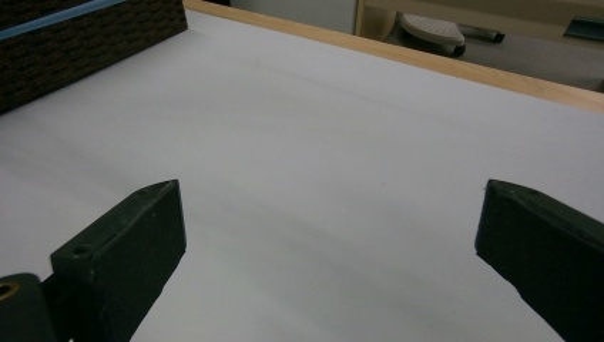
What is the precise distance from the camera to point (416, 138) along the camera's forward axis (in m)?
0.31

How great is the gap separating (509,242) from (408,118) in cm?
26.8

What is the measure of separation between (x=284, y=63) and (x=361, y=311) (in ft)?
1.10

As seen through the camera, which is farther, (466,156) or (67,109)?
(67,109)

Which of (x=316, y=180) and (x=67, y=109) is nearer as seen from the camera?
(x=316, y=180)

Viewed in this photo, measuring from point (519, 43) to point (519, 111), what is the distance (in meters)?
1.90

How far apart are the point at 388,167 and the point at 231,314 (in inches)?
6.99

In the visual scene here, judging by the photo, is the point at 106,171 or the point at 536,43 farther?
the point at 536,43

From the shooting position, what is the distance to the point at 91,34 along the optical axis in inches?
15.27

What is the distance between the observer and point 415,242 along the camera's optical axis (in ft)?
0.75

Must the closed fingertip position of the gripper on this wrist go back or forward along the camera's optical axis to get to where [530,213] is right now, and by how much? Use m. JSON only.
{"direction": "back", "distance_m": 0.037}

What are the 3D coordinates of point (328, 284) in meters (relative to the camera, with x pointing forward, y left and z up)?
(0.207, -0.018, -0.076)

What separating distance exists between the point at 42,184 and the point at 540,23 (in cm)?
148.8

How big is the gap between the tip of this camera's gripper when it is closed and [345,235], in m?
0.13

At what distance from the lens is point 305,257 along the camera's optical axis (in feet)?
0.73

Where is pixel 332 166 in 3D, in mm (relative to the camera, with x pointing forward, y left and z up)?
(285, -29, 4)

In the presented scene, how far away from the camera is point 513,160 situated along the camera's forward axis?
0.29 metres

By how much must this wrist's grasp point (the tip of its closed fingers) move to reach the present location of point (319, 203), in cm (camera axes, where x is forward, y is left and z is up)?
(14.3, -0.6, -2.0)

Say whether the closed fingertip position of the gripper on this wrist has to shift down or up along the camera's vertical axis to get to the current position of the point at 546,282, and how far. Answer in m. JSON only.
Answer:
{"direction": "down", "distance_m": 0.020}

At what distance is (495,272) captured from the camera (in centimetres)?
21.0

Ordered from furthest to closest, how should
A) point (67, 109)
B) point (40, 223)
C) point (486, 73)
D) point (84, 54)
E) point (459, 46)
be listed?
point (459, 46) > point (486, 73) > point (84, 54) > point (67, 109) > point (40, 223)

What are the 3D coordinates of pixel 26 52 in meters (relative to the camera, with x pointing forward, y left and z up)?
(0.340, 0.304, 0.131)

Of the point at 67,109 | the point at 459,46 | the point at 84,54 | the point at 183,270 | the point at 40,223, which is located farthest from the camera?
the point at 459,46

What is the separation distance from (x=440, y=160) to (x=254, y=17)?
0.46 meters

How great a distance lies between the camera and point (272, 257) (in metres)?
0.22

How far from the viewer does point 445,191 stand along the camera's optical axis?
26.2 centimetres

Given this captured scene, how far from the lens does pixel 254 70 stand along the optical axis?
41.0 centimetres
